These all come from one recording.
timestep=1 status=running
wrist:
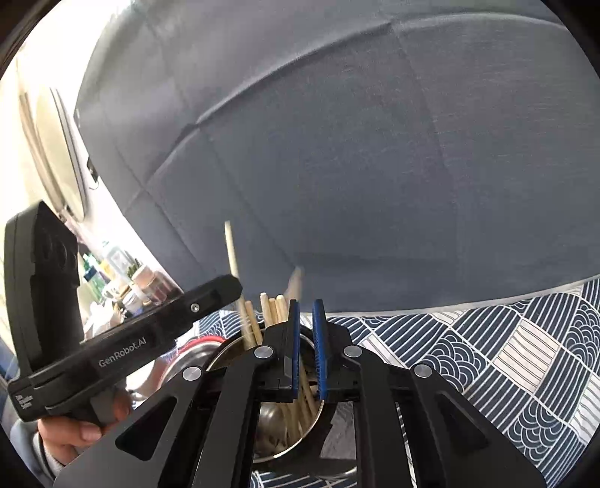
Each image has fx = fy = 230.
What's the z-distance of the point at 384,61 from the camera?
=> 4.6 inches.
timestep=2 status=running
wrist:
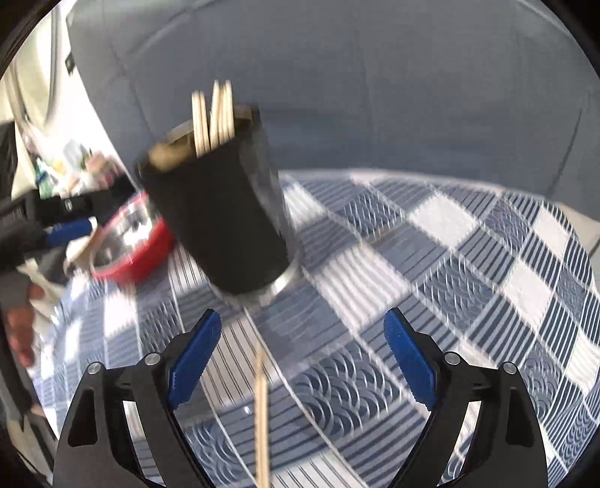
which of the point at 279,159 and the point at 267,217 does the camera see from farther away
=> The point at 279,159.
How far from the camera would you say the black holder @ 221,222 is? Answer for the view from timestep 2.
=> 6.0 inches.
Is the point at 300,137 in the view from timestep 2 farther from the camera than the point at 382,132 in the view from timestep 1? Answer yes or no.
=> Yes.
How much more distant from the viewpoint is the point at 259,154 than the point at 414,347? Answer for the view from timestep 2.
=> 2.7 inches.
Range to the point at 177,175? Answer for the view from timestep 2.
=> 4.7 inches.
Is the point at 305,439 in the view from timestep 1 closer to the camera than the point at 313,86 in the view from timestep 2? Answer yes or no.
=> Yes.
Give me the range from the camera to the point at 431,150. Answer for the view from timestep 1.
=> 5.8 inches.
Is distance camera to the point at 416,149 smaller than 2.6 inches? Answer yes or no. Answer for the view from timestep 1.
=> No.
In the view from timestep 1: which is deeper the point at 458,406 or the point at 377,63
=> The point at 377,63.
